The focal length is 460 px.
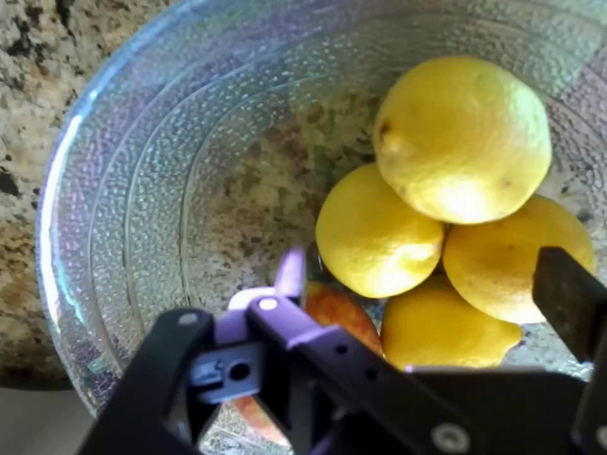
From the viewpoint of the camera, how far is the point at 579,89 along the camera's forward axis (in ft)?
0.516

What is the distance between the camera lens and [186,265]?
299 mm

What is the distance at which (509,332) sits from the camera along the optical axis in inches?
8.64

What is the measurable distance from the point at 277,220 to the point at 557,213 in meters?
0.149

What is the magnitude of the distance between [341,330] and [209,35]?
0.347 ft

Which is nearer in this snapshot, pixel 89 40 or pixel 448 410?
pixel 448 410

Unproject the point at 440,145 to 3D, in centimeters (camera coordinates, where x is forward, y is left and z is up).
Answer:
(15.1, -4.5, 2.7)

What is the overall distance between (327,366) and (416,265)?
0.408ft

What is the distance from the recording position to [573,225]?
0.600ft

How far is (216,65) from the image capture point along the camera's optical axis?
169mm

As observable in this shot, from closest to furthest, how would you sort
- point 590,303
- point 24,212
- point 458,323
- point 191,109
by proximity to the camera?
point 590,303 < point 191,109 < point 458,323 < point 24,212

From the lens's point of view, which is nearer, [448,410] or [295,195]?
[448,410]

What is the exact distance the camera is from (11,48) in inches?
10.64

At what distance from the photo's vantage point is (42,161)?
298 mm

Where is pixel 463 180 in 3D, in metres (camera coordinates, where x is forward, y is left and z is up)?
(0.153, -0.054, 0.016)

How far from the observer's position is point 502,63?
0.165m

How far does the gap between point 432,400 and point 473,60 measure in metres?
0.121

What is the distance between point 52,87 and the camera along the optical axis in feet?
0.901

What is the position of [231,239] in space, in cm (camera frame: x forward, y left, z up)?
(28.6, 4.4, -0.7)

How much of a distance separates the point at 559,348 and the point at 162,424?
0.841 ft

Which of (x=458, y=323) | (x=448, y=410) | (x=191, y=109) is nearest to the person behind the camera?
(x=448, y=410)

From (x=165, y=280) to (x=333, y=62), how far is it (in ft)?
0.503

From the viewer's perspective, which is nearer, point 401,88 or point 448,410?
point 448,410
